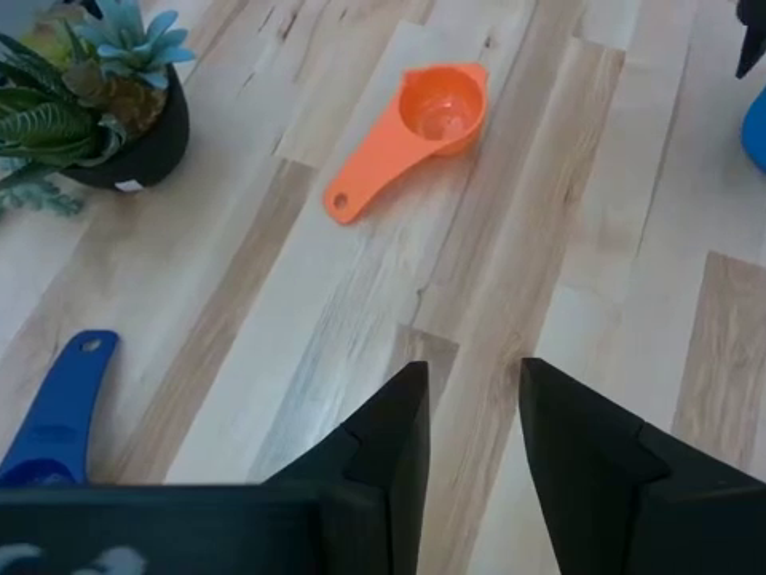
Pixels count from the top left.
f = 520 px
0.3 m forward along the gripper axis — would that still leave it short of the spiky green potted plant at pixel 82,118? no
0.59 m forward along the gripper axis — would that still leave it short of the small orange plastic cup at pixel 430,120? no
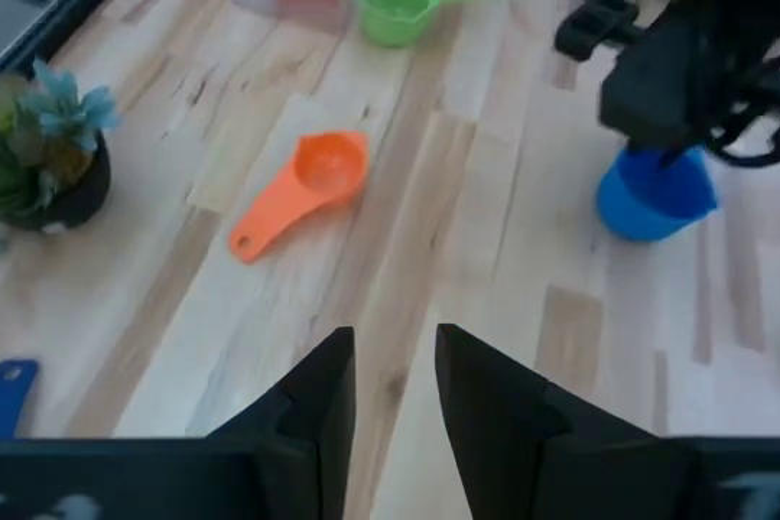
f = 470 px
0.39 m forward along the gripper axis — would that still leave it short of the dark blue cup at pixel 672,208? no
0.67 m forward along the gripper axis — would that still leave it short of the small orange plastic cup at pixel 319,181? no
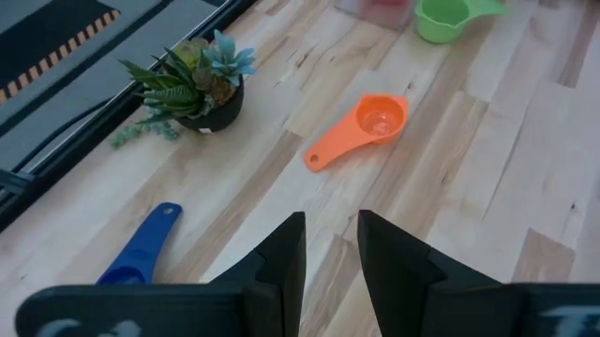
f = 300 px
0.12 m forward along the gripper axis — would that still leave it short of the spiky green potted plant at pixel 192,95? yes
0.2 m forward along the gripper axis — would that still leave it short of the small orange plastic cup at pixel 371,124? yes
